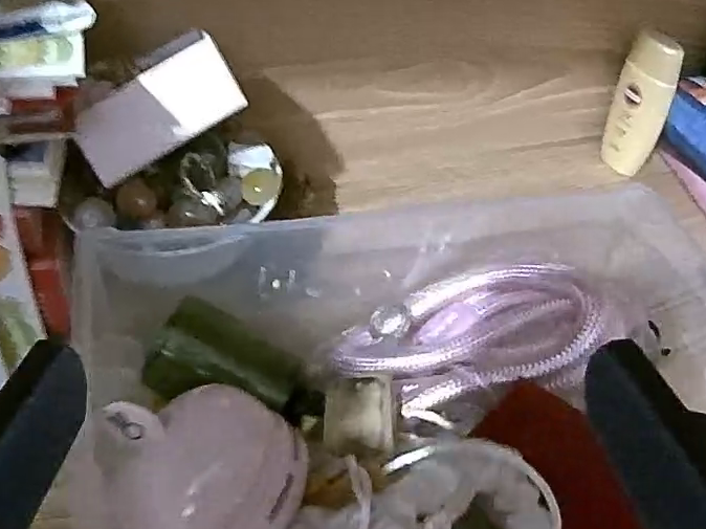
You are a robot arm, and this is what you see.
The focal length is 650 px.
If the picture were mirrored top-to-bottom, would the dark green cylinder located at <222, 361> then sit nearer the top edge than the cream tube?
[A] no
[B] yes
B
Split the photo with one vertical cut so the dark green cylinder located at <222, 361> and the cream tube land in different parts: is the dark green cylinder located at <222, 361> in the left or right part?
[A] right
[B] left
B
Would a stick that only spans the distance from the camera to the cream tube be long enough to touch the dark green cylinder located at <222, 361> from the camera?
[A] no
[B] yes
B
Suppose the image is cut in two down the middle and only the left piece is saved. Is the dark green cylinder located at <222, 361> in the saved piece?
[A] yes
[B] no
A
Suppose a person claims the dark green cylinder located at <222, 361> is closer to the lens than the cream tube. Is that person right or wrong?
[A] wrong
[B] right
B
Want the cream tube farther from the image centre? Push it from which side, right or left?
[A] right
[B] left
B
